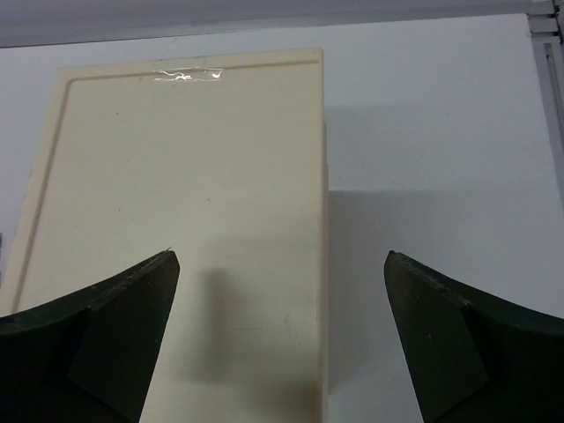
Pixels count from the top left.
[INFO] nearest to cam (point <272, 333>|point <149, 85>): Point <272, 333>
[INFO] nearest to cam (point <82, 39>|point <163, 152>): Point <163, 152>
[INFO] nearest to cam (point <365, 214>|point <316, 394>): Point <316, 394>
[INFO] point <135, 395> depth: 10.7 cm
